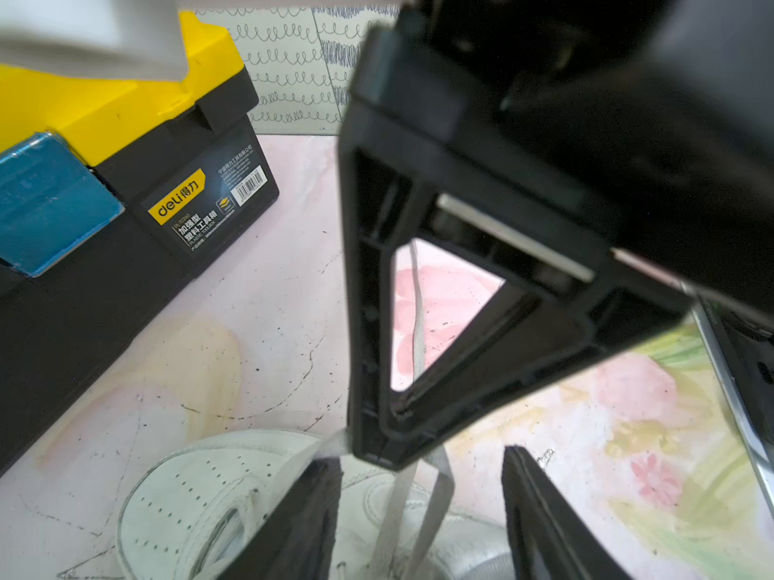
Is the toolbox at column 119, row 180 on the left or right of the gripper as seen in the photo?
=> left
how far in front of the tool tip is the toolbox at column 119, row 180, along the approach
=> 16.8 cm
